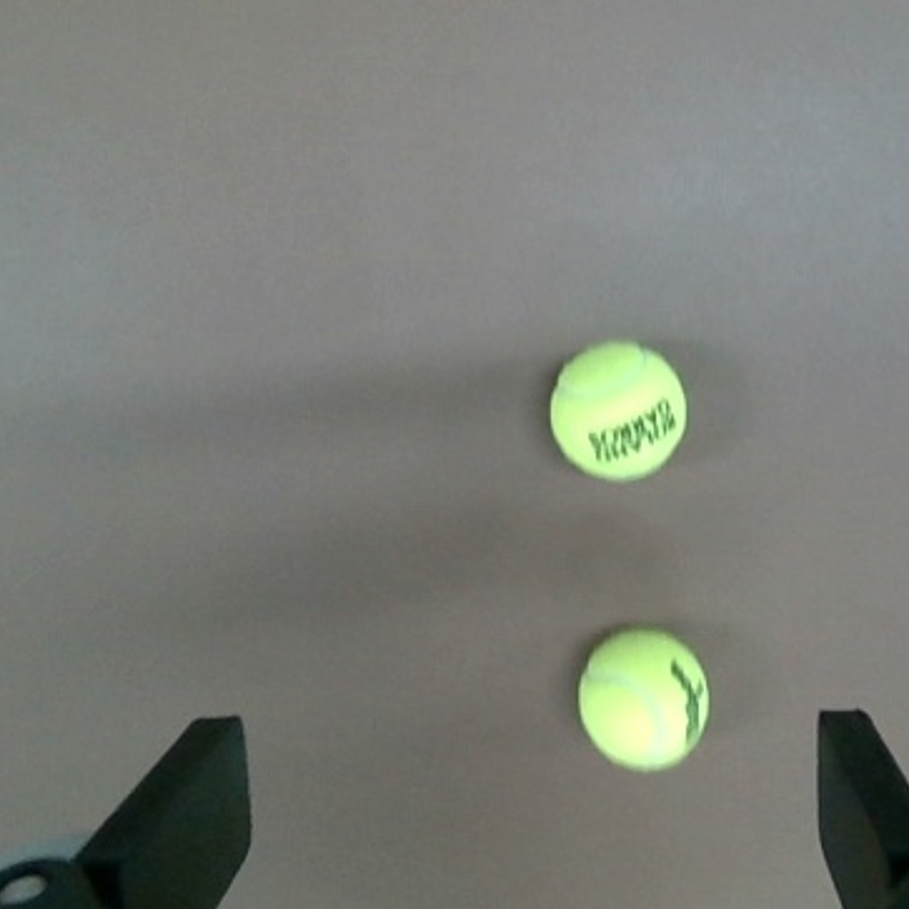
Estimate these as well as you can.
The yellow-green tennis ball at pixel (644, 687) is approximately 7 cm in width.
